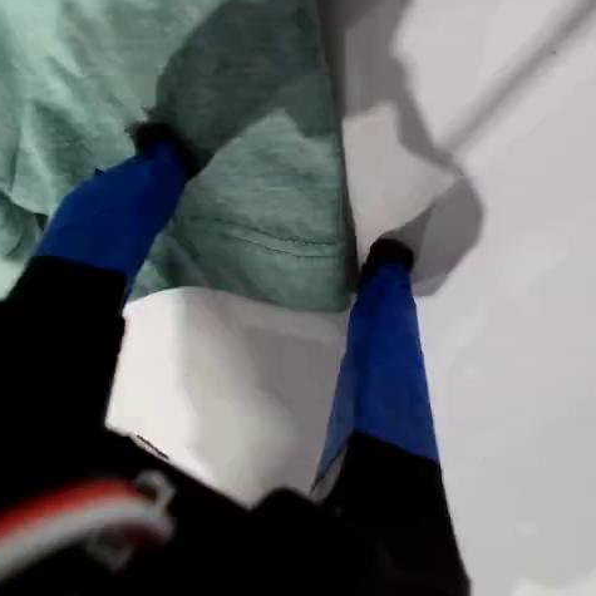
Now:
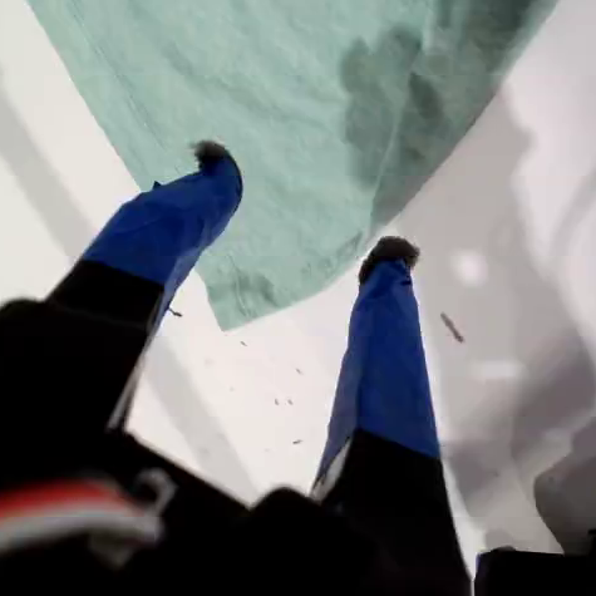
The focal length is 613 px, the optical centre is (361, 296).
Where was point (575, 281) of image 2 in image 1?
[187, 332]
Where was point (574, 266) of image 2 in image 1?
[177, 320]
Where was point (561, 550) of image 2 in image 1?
hidden
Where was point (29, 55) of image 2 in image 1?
out of view
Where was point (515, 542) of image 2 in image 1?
hidden
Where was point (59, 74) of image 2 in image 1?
out of view
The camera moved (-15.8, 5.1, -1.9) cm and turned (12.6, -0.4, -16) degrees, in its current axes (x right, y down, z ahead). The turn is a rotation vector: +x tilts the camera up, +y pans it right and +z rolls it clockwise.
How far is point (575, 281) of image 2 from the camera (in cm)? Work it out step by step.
Same point in image 1: (187, 332)
Lens distortion: small
Without the rotation = (187, 332) rotated by (-12.6, 0.4, 16) degrees = (164, 418)
Disparity in x = 164 - 575 = -411 px
Pixels from centre = 164 - 361 = -197 px
Depth = (focal length * move right - pixels from centre * move ahead) / disparity = (613 * (-15.8) - (-197) * (-1.9)) / (-411) = (-9685.4 - 374.3) / (-411) = -10059.7 / (-411) = 24.5 cm
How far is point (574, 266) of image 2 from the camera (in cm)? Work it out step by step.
Same point in image 1: (177, 320)
Lens distortion: small
Without the rotation = (177, 320) rotated by (-12.6, 0.4, 16) degrees = (159, 403)
Disparity in x = 159 - 574 = -415 px
Pixels from centre = 159 - 361 = -202 px
Depth = (focal length * move right - pixels from centre * move ahead) / disparity = (613 * (-15.8) - (-202) * (-1.9)) / (-415) = (-9685.4 - 383.8) / (-415) = -10069.2 / (-415) = 24.3 cm
